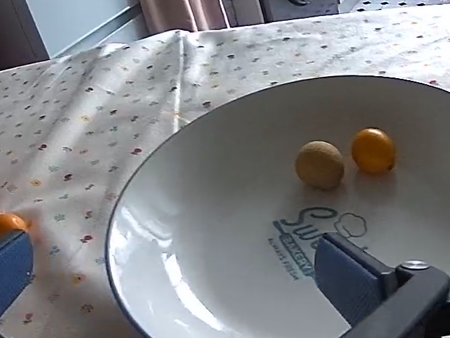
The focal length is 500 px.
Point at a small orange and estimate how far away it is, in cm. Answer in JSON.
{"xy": [374, 154], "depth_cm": 25.3}
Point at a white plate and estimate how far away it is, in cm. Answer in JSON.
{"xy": [215, 226], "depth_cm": 26.6}
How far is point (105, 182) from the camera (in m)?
0.35
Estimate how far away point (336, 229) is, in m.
0.24
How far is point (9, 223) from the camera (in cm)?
30.6
